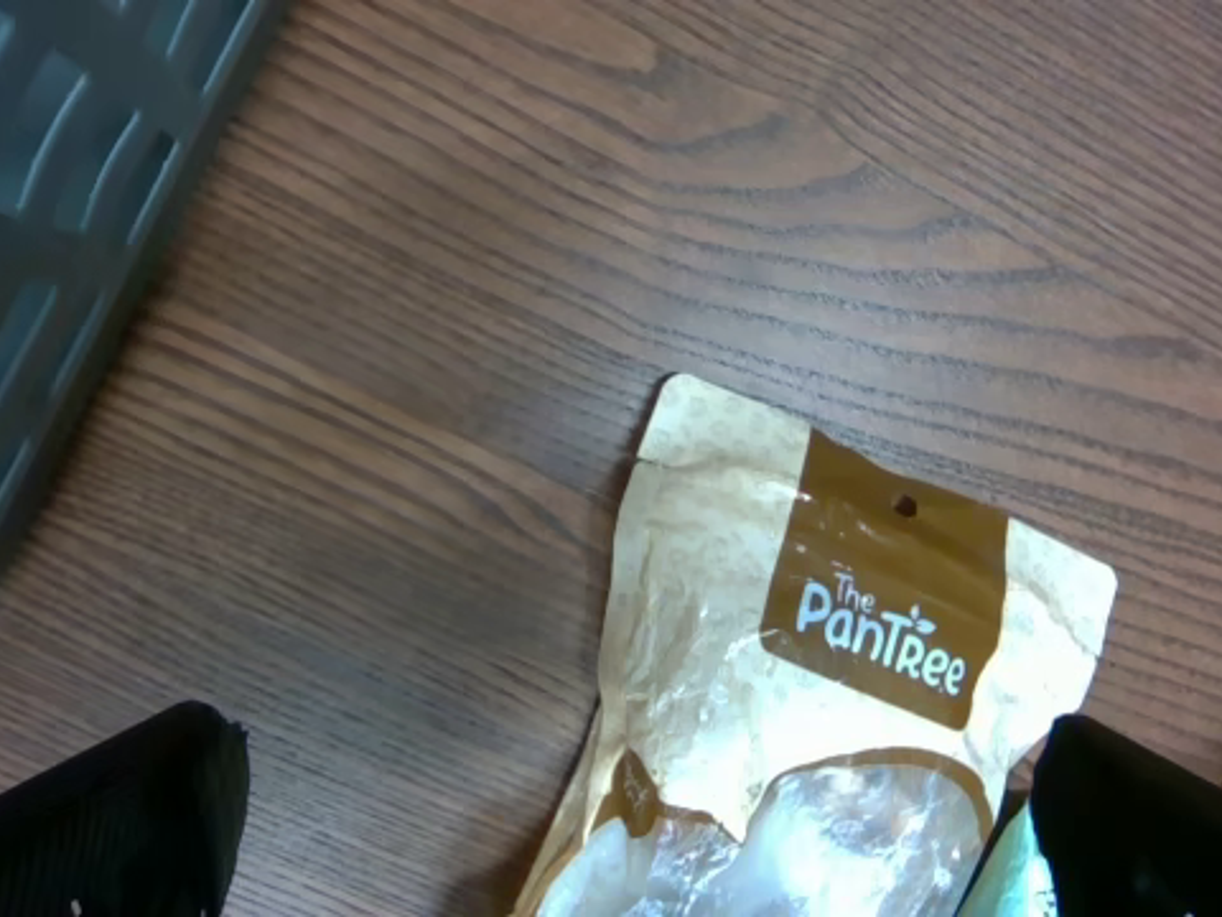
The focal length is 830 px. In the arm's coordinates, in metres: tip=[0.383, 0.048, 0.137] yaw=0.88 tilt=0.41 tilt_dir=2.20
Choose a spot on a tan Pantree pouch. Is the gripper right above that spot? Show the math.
Tan Pantree pouch: at (856, 625)
Where the gripper would land: (570, 548)
Offset right in the image ≈ 0.073 m
Offset up in the image ≈ -0.016 m
Image right, in the arm's axes = (cos(yaw), sin(yaw)) = (cos(0.88), sin(0.88)) = (0.637, 0.771)
Image up, in the arm's axes = (-sin(yaw), cos(yaw)) = (-0.771, 0.637)
Move = offset right × image right + offset up × image up = 0.073 × (0.637, 0.771) + (-0.016) × (-0.771, 0.637) = (0.059, 0.046) m
Target = tip + move = (0.383, 0.048) + (0.059, 0.046) = (0.442, 0.094) m
Length of the move = √(0.059² + 0.046²) = 0.075 m
Lined up (within 0.02 m)? 0.075 ≥ 0.02, so no
